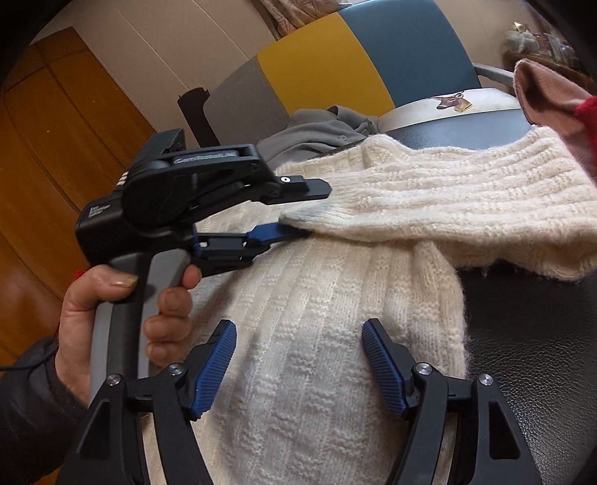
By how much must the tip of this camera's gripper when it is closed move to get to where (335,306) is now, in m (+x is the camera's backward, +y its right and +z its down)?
(-0.009, 0.022, -0.008)

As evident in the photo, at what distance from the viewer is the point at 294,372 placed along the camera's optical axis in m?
0.121

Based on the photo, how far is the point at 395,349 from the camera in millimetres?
87

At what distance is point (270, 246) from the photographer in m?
0.212

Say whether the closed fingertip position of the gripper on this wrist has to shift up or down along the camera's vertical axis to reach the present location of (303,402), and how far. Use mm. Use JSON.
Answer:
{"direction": "down", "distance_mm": 40}

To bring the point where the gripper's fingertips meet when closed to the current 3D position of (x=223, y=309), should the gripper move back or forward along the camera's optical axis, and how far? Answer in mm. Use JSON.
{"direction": "forward", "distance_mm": 56}

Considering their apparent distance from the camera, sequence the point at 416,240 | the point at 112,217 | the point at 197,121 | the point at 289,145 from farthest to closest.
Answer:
the point at 197,121 > the point at 289,145 > the point at 416,240 > the point at 112,217

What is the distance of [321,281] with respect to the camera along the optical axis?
0.515 ft

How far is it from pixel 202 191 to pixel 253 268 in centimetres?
9.8

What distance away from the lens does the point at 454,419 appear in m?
0.062

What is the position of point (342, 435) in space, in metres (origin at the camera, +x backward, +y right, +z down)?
(-0.086, 0.022, 0.086)

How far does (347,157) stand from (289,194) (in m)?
0.123

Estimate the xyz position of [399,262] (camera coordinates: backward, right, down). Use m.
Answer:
(-0.136, 0.065, 0.002)

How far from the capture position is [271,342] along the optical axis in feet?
0.463

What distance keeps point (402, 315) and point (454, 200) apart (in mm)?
89

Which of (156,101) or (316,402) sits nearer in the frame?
(316,402)

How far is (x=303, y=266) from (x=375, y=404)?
113 millimetres

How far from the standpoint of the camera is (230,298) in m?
0.191

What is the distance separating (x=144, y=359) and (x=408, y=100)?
89.0 cm

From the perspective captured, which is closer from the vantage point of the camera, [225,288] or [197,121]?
[225,288]

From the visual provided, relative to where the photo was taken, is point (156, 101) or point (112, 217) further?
point (156, 101)

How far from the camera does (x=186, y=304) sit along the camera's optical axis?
0.122 meters

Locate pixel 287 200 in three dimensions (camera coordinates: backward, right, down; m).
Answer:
(-0.163, -0.008, -0.044)

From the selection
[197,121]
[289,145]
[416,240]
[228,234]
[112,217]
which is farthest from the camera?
[197,121]

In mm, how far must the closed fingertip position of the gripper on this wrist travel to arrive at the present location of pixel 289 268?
61

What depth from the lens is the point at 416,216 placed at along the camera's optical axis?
0.134 meters

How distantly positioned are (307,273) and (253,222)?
0.135 metres
